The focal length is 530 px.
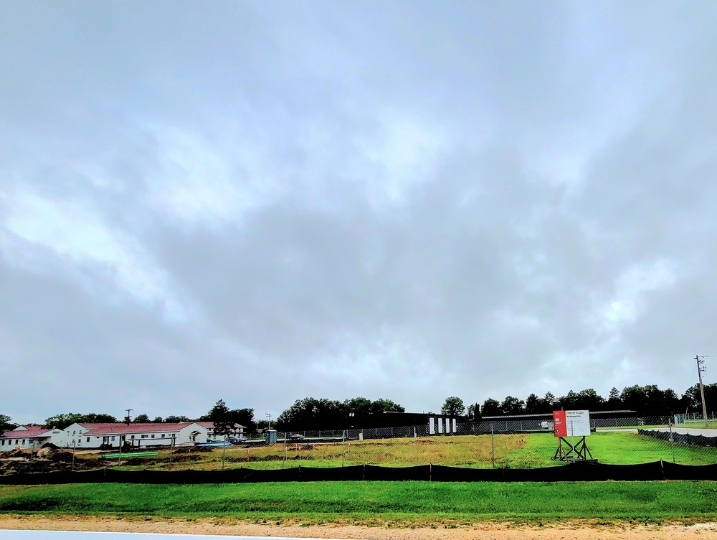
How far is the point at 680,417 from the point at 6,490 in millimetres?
64521

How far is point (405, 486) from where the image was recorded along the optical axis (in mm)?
17203

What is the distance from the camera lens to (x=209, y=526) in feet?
44.3

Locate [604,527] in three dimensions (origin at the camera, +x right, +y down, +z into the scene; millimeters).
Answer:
(5572, 5824, 12008)

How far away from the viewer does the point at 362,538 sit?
11562 mm

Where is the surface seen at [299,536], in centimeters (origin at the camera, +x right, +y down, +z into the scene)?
(-135, 606, 1209)

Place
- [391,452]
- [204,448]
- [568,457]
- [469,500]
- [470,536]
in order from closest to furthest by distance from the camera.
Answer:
[470,536] → [469,500] → [568,457] → [391,452] → [204,448]

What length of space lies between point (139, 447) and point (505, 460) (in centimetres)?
5778

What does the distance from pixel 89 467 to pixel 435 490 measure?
96.7 feet

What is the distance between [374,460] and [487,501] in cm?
1529

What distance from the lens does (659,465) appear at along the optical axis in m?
16.6

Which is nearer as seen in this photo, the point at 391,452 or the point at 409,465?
the point at 409,465

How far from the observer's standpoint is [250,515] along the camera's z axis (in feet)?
47.5

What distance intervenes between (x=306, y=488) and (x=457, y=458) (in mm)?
12905

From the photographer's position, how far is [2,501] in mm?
17891

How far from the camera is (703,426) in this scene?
52281mm

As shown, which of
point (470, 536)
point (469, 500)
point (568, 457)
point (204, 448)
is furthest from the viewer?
point (204, 448)

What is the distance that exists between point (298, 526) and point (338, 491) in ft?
12.7

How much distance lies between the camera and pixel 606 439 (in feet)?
119

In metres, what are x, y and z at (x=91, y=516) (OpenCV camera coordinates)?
(-7.76, 7.17, 15.43)

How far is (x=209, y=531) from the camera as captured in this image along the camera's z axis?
12.8 metres

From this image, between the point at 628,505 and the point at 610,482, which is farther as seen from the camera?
the point at 610,482
